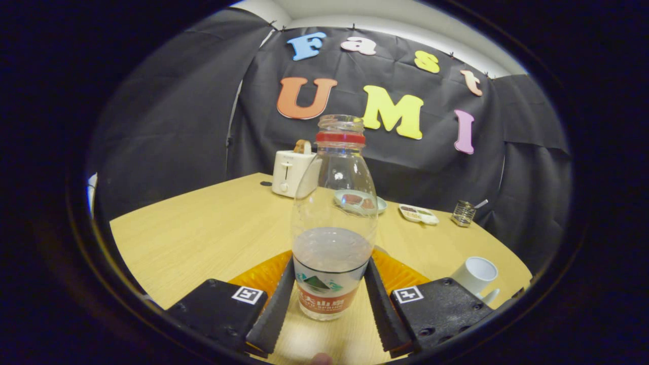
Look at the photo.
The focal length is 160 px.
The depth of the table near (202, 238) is 232 mm.
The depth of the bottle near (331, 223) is 94 mm.
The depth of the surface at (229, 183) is 613 mm.
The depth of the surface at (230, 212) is 376 mm.
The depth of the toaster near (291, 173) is 543 mm.
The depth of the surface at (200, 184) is 713 mm.
